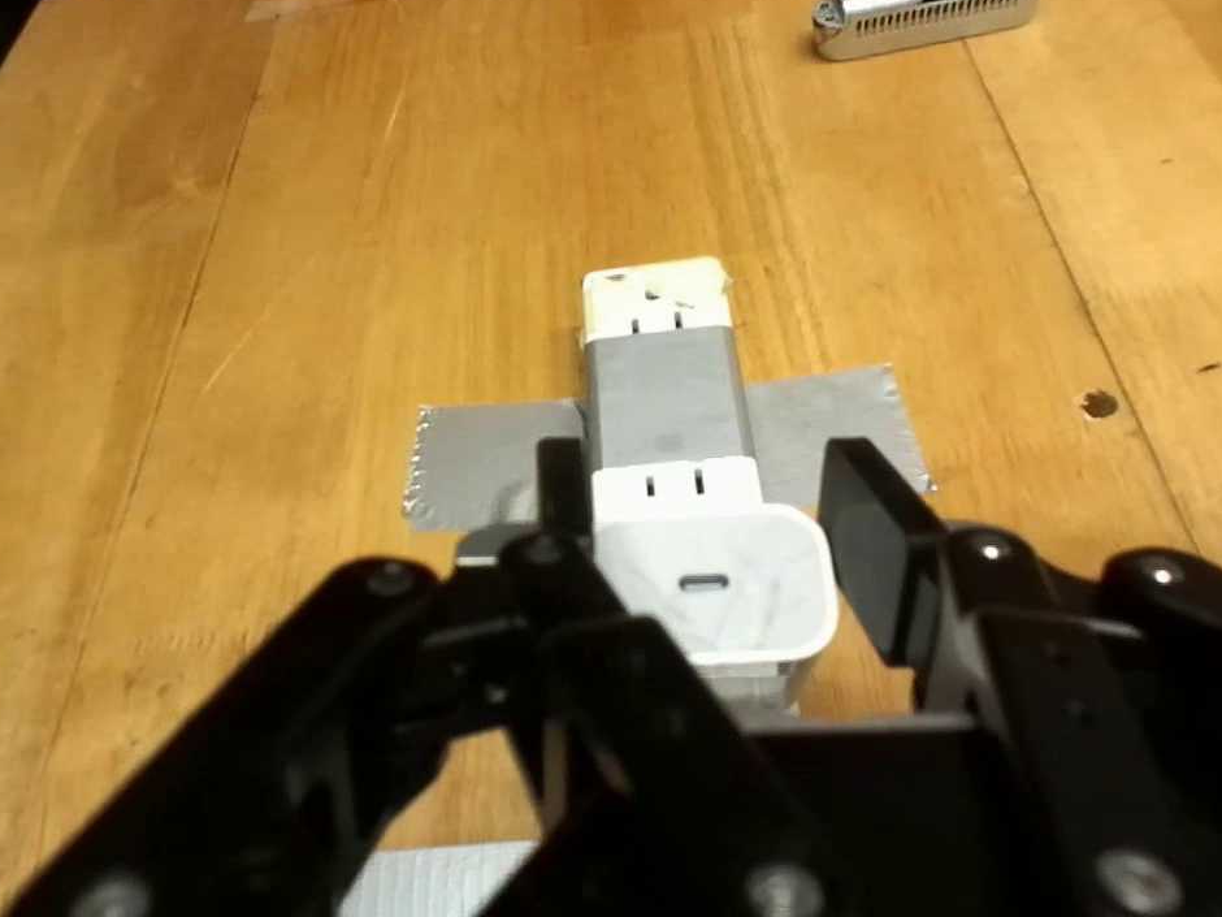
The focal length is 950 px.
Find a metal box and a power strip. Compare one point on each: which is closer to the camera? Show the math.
Metal box: at (931, 21), depth ≈ 38.5 cm
Power strip: at (676, 488), depth ≈ 25.2 cm
Compare the depths: 25.2 < 38.5
Closer to the camera: power strip
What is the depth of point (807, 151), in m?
0.369
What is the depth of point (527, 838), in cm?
23.3
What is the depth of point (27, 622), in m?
0.293
